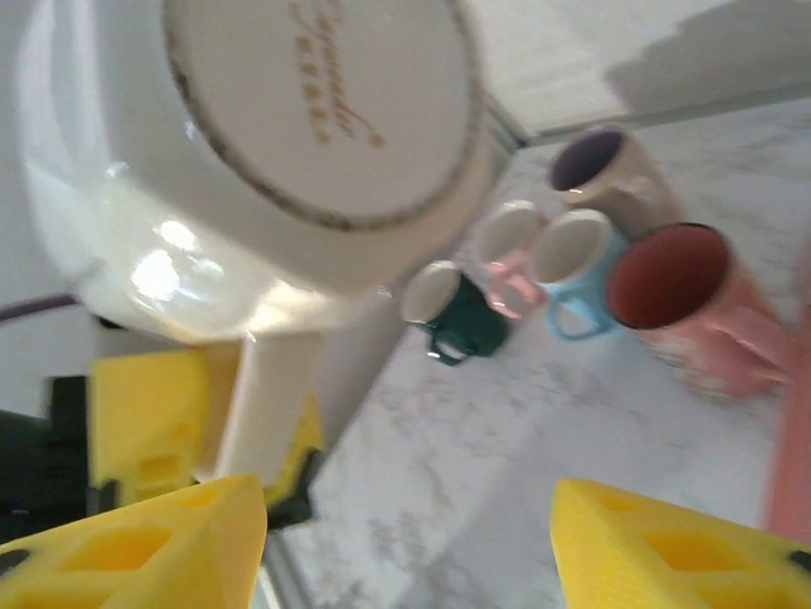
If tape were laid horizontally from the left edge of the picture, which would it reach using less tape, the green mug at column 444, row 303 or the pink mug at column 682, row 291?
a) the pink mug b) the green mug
b

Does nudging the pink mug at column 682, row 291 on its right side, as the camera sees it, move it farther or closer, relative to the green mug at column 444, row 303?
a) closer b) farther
a

